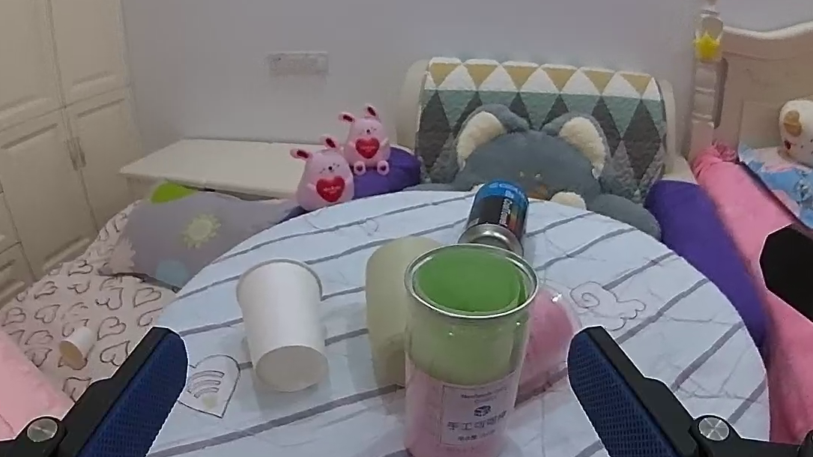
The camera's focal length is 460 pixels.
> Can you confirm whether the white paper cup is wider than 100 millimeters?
No.
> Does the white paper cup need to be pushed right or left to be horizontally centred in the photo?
Right.
